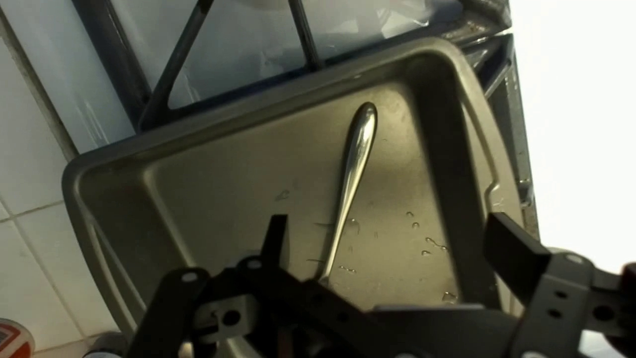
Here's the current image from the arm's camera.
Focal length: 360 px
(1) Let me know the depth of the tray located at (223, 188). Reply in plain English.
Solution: It's about 0.241 meters away.
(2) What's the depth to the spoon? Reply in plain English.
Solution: It's roughly 0.238 meters from the lens.
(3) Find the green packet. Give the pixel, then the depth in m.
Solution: I can't see the green packet here.
